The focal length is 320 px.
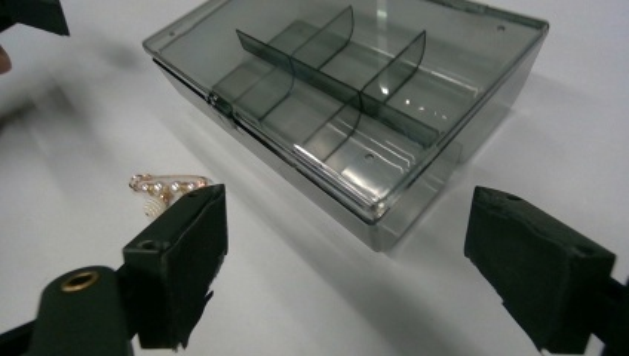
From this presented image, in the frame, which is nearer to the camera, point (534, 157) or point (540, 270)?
point (540, 270)

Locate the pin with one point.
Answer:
[168, 184]

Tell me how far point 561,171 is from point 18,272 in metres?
0.311

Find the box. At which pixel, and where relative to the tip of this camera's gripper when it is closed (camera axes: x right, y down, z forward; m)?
(349, 97), offset (0.012, -0.054, 0.079)

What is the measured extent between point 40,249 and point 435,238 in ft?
0.775

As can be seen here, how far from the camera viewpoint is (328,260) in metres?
0.158

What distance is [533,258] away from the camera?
70 millimetres

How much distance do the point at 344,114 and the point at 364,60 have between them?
0.174ft

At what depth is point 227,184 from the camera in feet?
0.643

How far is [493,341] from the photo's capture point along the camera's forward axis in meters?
0.126

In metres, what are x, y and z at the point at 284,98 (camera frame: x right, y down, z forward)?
(-0.020, -0.054, 0.219)

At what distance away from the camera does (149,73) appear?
0.280 m

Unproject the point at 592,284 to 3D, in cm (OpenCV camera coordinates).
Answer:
(5.3, 2.0, 6.1)

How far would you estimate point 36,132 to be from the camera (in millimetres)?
272

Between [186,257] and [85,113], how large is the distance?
0.888ft

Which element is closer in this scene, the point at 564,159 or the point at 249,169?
the point at 564,159

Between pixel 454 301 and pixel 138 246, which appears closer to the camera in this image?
pixel 138 246

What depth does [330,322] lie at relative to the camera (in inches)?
5.62

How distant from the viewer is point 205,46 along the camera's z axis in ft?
0.730
